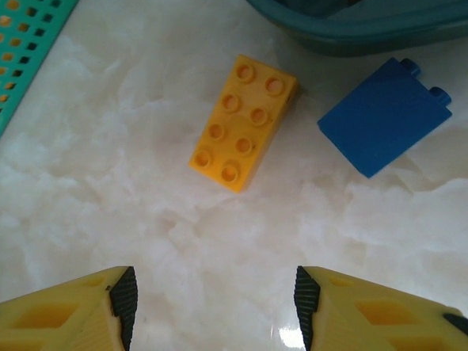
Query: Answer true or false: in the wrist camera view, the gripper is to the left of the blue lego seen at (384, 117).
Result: true
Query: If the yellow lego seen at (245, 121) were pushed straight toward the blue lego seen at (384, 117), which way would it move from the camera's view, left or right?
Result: right
